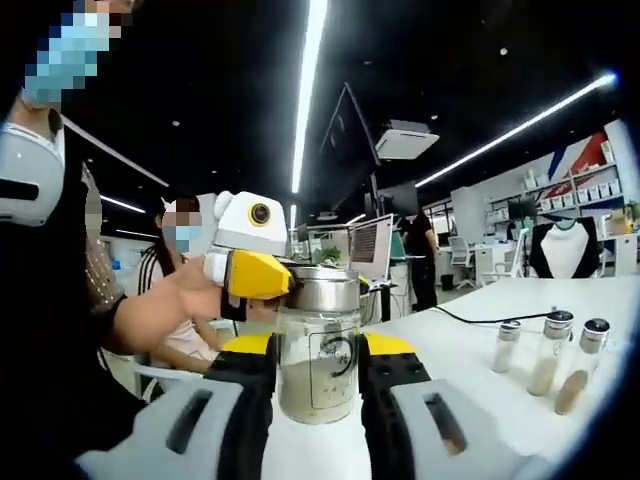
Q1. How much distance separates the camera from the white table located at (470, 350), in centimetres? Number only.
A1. 31.9

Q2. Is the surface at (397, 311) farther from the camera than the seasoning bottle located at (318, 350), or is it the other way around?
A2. surface at (397, 311)

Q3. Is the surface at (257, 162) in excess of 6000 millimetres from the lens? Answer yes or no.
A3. no

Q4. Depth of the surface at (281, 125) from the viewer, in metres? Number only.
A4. 2.723

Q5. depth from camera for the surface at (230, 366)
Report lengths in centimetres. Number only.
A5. 6.8

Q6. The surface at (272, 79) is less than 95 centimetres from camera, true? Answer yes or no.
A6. no

